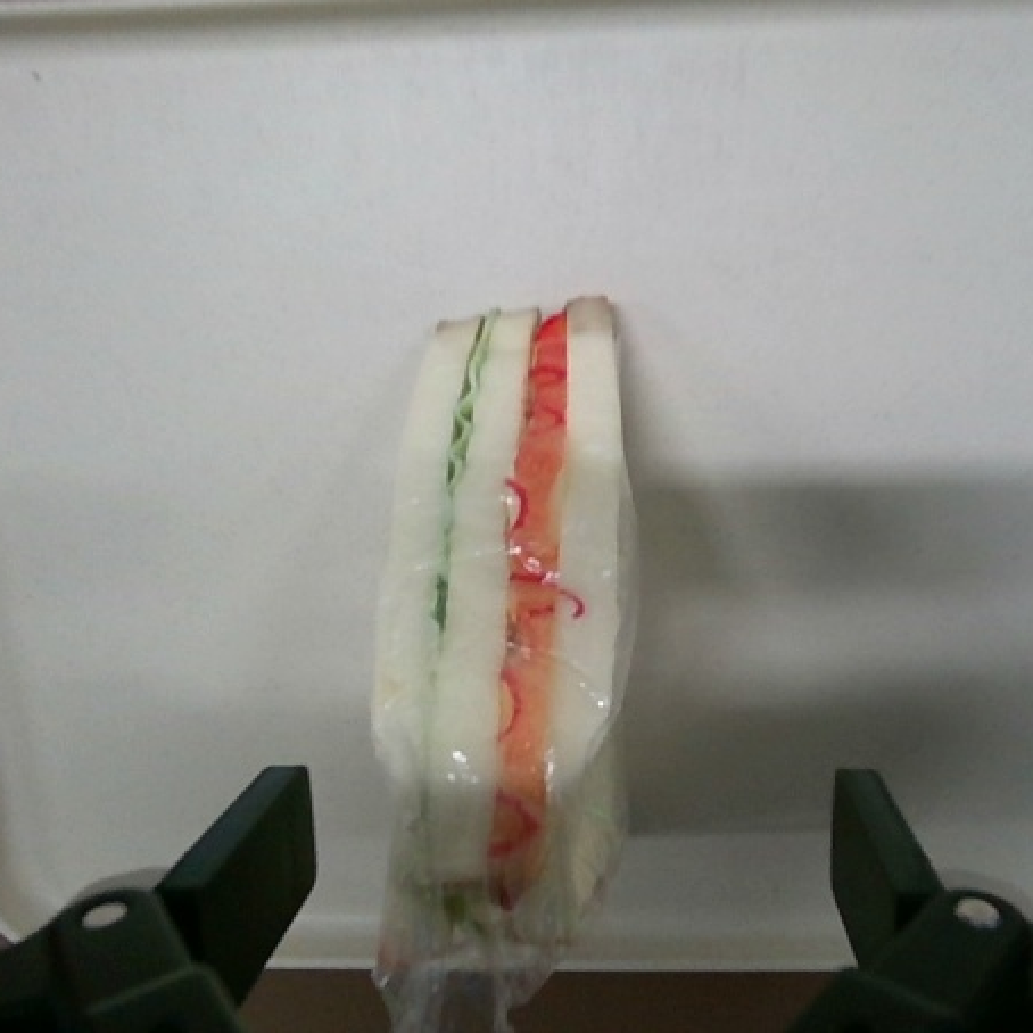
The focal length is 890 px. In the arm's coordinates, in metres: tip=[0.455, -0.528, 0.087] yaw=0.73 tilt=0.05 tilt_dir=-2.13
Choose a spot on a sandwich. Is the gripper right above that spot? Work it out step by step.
Sandwich: at (497, 645)
Where the gripper would land: (580, 781)
Error right in the image ≈ -0.016 m
Error up in the image ≈ 0.025 m
Image right, in the arm's axes = (cos(yaw), sin(yaw)) = (cos(0.73), sin(0.73)) = (0.745, 0.667)
Image up, in the arm's axes = (-sin(yaw), cos(yaw)) = (-0.667, 0.745)
Move = error right × image right + error up × image up = -0.016 × (0.745, 0.667) + 0.025 × (-0.667, 0.745) = (-0.029, 0.008) m
Target = tip + move = (0.455, -0.528) + (-0.029, 0.008) = (0.426, -0.520) m
Length of the move = √((-0.029)² + 0.008²) = 0.030 m
Lined up (within 0.02 m)? 0.030 ≥ 0.02, so no
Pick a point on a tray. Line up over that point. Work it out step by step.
Tray: at (1004, 237)
Where the gripper would land: (580, 781)
Error right in the image ≈ 0.100 m
Error up in the image ≈ 0.105 m
Image right, in the arm's axes = (cos(yaw), sin(yaw)) = (cos(0.73), sin(0.73)) = (0.745, 0.667)
Image up, in the arm's axes = (-sin(yaw), cos(yaw)) = (-0.667, 0.745)
Move = error right × image right + error up × image up = 0.100 × (0.745, 0.667) + 0.105 × (-0.667, 0.745) = (0.004, 0.145) m
Target = tip + move = (0.455, -0.528) + (0.004, 0.145) = (0.459, -0.383) m
Length of the move = √(0.004² + 0.145²) = 0.145 m
Lined up before moving (within 0.02 m)? 0.145 ≥ 0.02, so no
